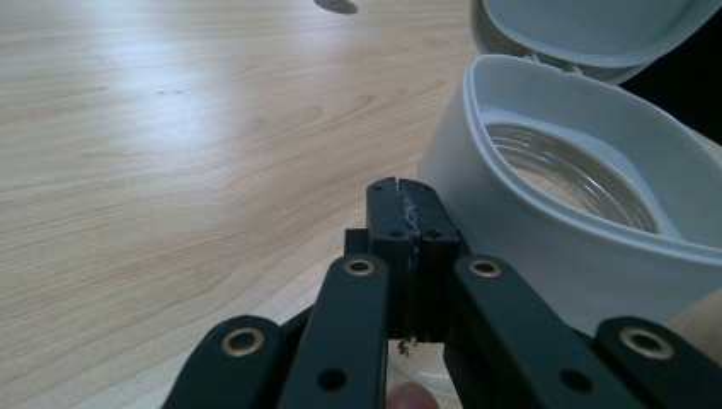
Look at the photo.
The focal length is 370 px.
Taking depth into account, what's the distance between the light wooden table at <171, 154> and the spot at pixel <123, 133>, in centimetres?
About 2.9 cm.
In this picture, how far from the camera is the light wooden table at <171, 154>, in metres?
Maybe 0.196 m.
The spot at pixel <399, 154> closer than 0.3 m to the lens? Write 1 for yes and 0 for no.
1
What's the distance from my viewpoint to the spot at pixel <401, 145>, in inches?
9.9 in.
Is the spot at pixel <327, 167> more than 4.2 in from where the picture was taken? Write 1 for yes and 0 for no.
1
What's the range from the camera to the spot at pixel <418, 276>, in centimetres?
8.3 cm.
